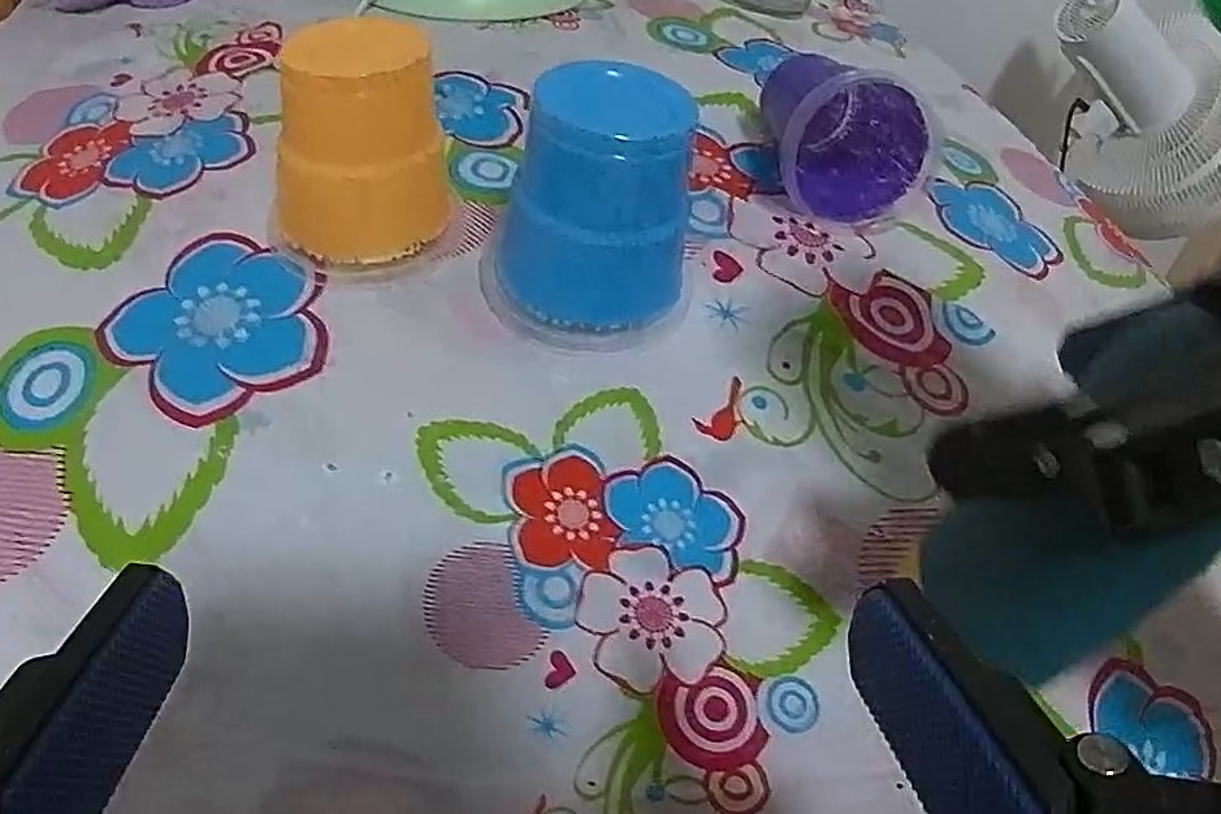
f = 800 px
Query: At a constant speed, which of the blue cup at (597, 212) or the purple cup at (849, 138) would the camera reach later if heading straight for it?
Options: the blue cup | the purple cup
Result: the purple cup
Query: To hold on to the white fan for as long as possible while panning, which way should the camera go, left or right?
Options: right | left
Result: right
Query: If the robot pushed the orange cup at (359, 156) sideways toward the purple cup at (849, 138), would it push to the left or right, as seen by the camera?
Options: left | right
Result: right
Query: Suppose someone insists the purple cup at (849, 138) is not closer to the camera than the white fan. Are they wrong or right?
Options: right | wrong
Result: wrong
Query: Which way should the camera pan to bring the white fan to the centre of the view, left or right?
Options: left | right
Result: right
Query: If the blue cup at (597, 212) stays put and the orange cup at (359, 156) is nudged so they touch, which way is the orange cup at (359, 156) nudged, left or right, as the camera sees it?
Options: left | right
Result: right
